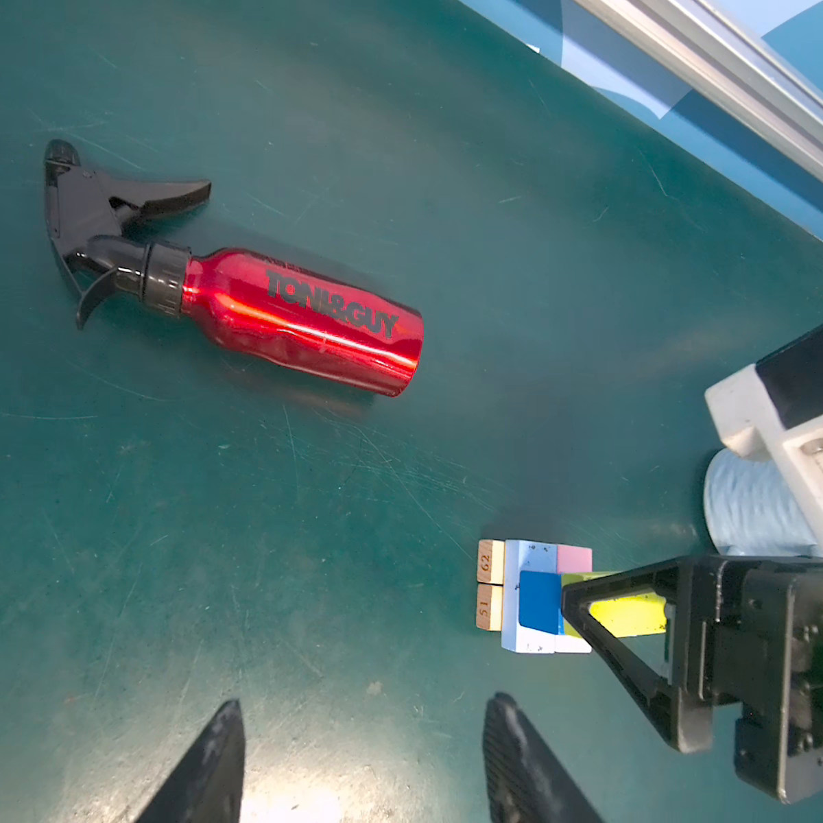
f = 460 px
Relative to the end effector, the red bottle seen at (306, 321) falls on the left.
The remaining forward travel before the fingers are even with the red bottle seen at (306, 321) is 16.0 cm.
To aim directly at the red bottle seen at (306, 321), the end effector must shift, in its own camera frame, up.
